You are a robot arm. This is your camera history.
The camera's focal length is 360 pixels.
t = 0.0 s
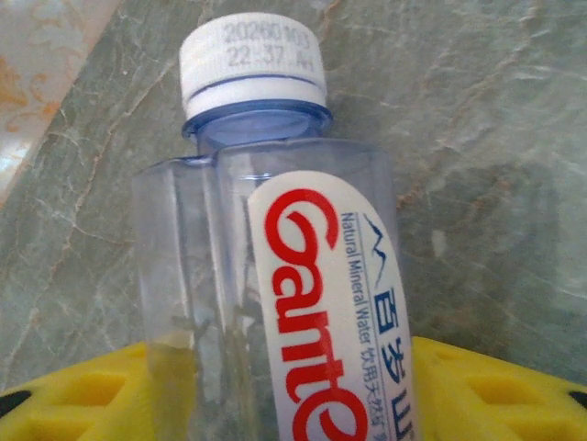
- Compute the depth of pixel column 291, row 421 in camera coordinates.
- Its depth is about 6.5 cm.
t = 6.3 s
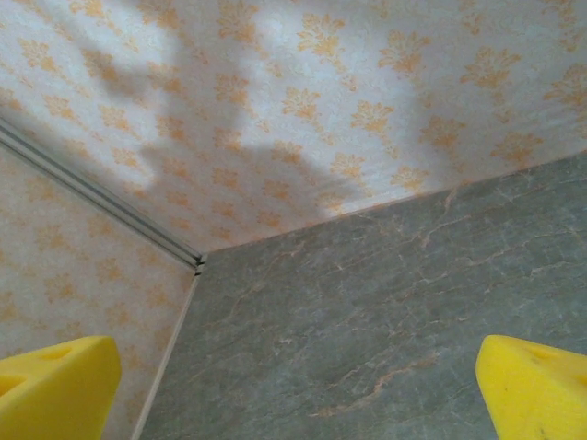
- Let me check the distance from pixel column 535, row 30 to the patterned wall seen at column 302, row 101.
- 25.9 cm
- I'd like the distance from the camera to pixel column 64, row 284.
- About 67.3 cm from the camera.
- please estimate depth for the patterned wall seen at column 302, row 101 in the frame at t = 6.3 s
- Close to 47.2 cm.
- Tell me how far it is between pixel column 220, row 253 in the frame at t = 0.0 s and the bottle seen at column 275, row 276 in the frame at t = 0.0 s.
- Roughly 1.1 cm in a straight line.
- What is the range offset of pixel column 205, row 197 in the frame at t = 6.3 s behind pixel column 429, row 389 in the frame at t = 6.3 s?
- I'd say 30.5 cm.
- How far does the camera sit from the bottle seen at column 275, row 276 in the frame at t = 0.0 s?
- 6.3 cm, roughly.
